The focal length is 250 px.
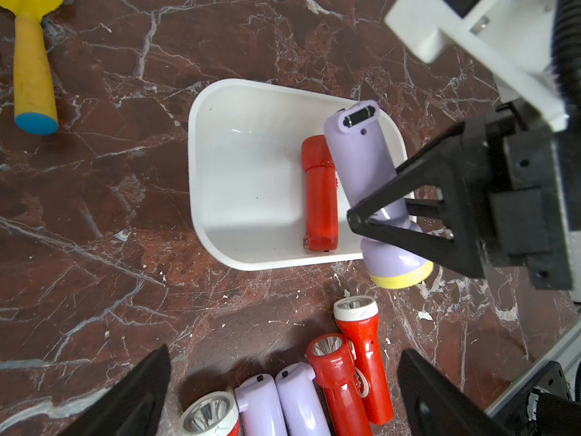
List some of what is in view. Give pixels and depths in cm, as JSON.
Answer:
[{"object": "red flashlight", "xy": [320, 196], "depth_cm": 28.5}, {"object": "lilac flashlight", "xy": [362, 160], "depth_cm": 16.7}]

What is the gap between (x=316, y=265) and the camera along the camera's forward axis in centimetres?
30.7

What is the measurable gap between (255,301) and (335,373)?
0.336 feet

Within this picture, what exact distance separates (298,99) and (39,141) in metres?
0.239

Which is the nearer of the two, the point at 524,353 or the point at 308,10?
the point at 308,10

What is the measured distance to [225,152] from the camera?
0.283 meters

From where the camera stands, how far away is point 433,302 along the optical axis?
1.224ft

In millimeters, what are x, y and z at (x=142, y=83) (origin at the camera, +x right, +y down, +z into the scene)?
(-155, -131, 261)

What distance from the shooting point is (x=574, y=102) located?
102mm

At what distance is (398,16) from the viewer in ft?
0.418

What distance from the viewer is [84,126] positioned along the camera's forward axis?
0.232 m

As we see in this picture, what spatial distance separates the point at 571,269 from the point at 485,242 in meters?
0.029

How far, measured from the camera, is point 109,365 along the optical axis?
0.687 feet

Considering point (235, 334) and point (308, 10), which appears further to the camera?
point (308, 10)

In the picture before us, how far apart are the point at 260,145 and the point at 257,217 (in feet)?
0.266

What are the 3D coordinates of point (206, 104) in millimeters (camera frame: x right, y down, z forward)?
(-74, -93, 221)

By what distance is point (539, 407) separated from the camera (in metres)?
0.392

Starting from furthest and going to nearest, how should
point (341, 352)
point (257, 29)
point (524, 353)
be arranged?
1. point (524, 353)
2. point (257, 29)
3. point (341, 352)
